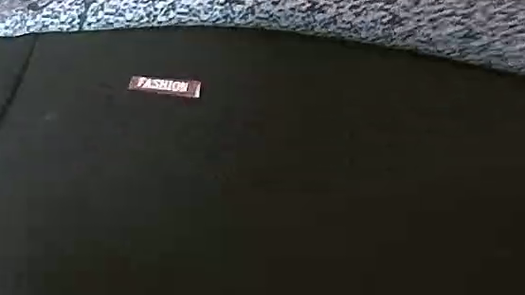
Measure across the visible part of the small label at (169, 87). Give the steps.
Real span ≈ 2.3 cm
Edges: (128, 84), (200, 90)
Apparent span = sqrt((200 - 128)^2 + (90 - 84)^2) = 72 px
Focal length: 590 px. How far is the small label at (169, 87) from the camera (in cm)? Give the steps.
Depth = focal length * real span / apparent span = 590 * 2.3 / 72 = 18.8 cm
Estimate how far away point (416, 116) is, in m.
0.164
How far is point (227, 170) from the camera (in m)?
0.165
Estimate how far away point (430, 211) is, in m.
0.155
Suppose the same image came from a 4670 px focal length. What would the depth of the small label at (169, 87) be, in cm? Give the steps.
Depth = focal length * real span / apparent span = 4670 * 2.3 / 72 = 149.2 cm
